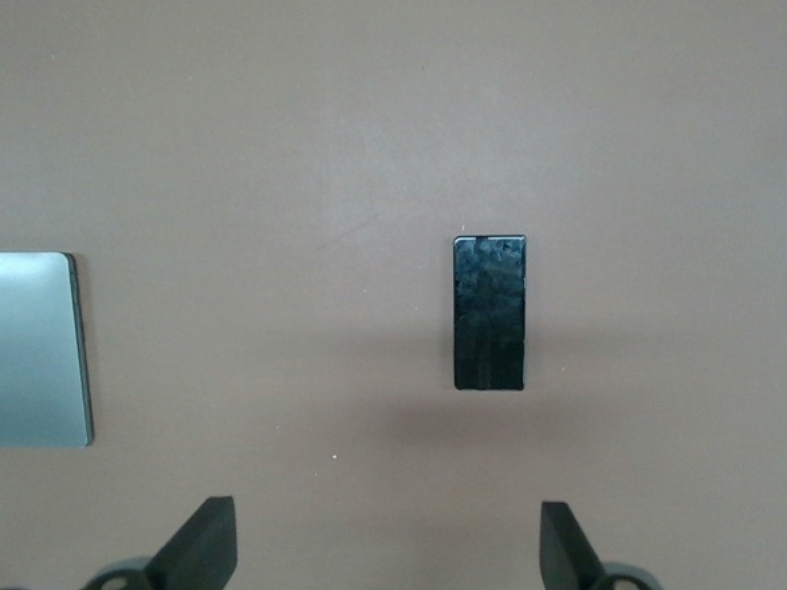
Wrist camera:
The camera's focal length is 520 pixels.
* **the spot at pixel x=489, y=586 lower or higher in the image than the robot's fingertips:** Lower.
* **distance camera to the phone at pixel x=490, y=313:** 523 millimeters.
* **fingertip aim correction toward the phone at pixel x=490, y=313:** Right by 77 millimeters, up by 29 millimeters.
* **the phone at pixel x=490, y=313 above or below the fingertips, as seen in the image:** Above.
